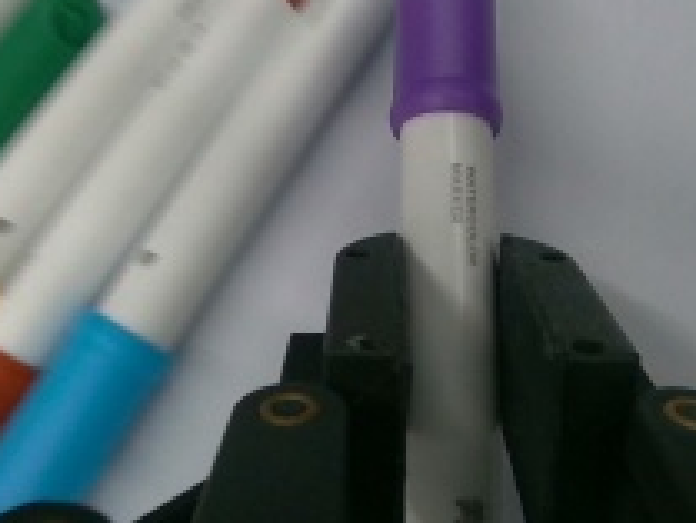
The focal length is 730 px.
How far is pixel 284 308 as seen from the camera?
0.443ft

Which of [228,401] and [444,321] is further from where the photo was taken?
[228,401]

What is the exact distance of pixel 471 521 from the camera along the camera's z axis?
84 millimetres

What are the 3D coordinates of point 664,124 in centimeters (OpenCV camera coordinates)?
(6.1, -2.6, 13.7)

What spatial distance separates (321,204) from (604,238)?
0.053 meters

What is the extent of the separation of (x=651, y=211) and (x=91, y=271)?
10.2 cm

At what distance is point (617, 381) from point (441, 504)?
2.8cm

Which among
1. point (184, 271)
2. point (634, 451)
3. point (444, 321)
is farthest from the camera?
point (184, 271)

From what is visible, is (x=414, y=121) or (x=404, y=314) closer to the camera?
(x=404, y=314)

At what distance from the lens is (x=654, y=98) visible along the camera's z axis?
13.8 centimetres

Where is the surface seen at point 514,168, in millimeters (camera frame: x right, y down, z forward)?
(32, -18, 138)

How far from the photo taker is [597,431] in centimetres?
7.1

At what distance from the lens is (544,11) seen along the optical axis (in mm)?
146

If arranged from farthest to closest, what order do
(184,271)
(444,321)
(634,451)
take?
(184,271), (444,321), (634,451)

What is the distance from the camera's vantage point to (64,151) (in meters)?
0.135

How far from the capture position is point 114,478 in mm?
129

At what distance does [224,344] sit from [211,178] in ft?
0.099

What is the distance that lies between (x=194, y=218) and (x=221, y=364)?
0.089ft

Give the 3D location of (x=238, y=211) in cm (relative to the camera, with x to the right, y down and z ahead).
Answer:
(-1.9, -0.9, 12.9)

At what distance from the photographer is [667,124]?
136 millimetres

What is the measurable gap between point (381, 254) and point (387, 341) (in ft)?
0.073

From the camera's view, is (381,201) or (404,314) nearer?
(404,314)

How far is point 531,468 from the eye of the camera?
0.078 m
